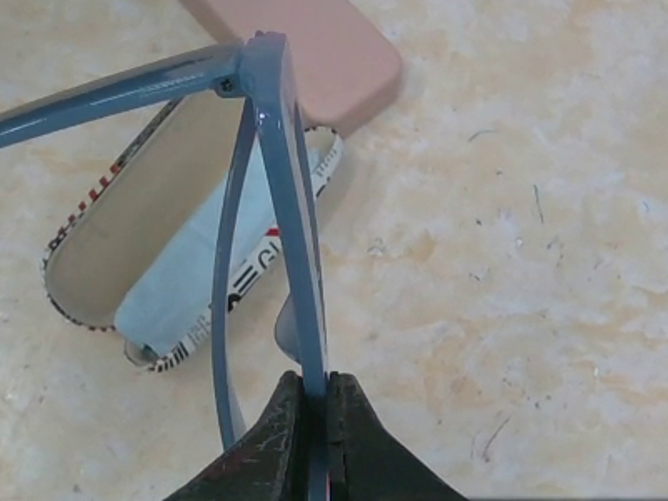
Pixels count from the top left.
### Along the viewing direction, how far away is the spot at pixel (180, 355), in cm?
30 cm

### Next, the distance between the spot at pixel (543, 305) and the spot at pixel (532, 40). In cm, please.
18 cm

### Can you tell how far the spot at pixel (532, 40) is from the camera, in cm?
43 cm

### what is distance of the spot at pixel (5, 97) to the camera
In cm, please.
40 cm

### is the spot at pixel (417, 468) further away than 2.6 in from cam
yes

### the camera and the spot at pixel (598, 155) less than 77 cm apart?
yes

